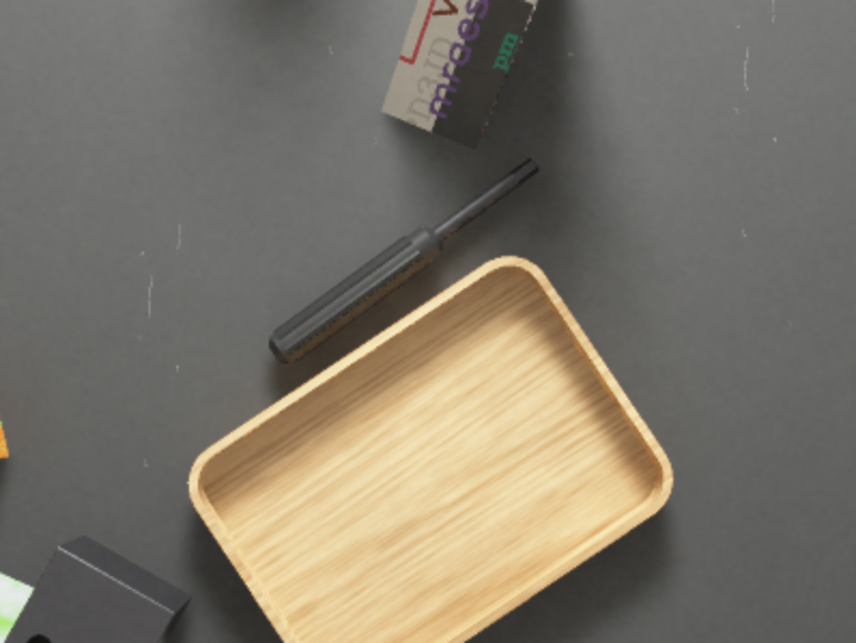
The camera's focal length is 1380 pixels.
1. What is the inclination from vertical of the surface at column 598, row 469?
90°
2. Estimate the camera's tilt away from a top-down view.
4°
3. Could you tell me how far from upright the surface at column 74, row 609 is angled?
90°
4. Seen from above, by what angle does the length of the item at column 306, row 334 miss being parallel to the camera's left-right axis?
36°
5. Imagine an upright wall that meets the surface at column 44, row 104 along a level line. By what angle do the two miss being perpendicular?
0°
